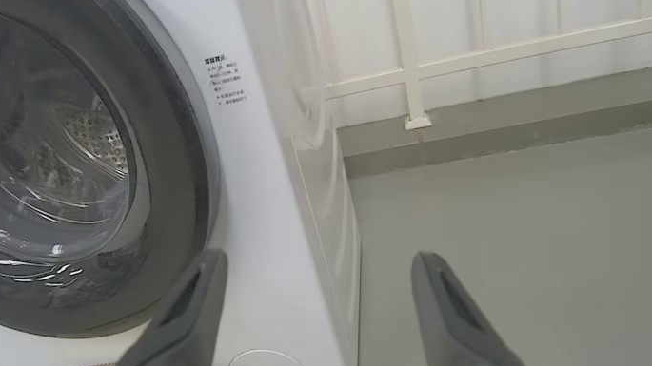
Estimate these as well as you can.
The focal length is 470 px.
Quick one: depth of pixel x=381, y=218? approximately 102.7 centimeters
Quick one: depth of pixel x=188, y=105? approximately 40.2 centimeters
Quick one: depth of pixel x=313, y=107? approximately 62.5 centimeters
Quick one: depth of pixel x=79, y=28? approximately 38.1 centimeters
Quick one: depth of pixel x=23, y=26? approximately 40.4 centimeters
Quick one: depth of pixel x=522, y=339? approximately 64.1 centimeters
